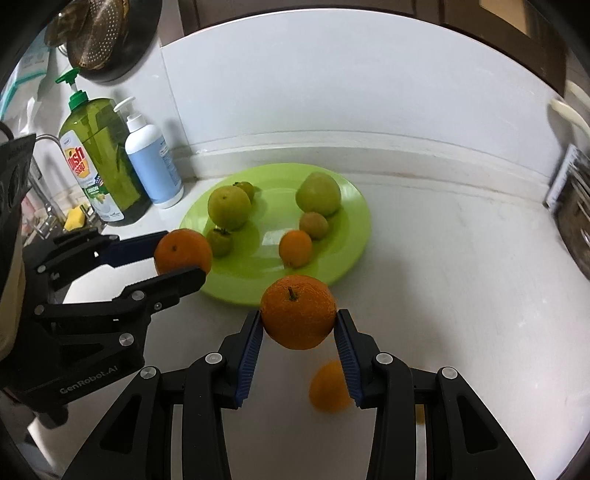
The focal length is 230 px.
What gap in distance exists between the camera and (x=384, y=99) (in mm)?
237

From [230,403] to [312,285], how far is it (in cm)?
6.6

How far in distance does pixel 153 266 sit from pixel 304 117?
0.282 metres

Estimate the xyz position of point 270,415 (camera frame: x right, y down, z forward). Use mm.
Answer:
(-20, 121, 138)

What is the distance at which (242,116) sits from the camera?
28.1cm

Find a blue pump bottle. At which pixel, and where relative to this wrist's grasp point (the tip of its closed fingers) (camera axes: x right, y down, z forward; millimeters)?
(151, 162), offset (-205, -163, 119)

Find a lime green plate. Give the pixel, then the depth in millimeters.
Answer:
[354, 236], 219 millimeters

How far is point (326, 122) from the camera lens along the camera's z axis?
0.280 meters

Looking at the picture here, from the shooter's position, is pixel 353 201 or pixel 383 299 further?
pixel 353 201

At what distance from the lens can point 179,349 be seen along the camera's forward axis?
17.5cm

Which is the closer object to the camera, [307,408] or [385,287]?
[307,408]

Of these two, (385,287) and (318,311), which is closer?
(318,311)

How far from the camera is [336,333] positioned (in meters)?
0.106

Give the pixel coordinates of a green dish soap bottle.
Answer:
(100,162)

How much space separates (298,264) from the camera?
0.202 meters

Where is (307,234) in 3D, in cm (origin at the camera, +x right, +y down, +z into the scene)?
(0.9, -1.9, 22.4)

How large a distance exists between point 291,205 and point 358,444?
0.850ft

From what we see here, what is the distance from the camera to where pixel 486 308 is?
6.64 inches

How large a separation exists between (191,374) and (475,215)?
14.16 inches

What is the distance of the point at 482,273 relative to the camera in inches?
7.64
